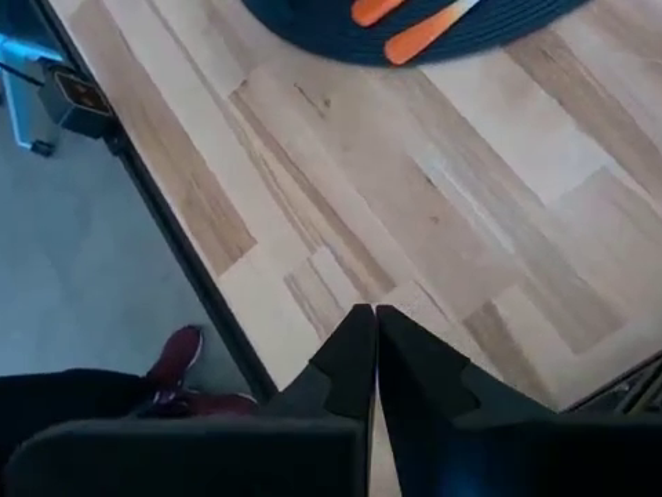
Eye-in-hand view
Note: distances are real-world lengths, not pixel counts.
[INFO] range pixel (55, 348) to pixel (428, 465): 174.7 cm
[INFO] camera depth of pixel (568, 124): 27.5 cm
[INFO] pixel (66, 279) vs pixel (200, 116) closest: pixel (200, 116)
[INFO] distance from camera to pixel (55, 348): 150.5 cm
[INFO] depth to pixel (258, 113): 36.4 cm
[INFO] 3D dist pixel (258, 113) to pixel (393, 274): 17.2 cm
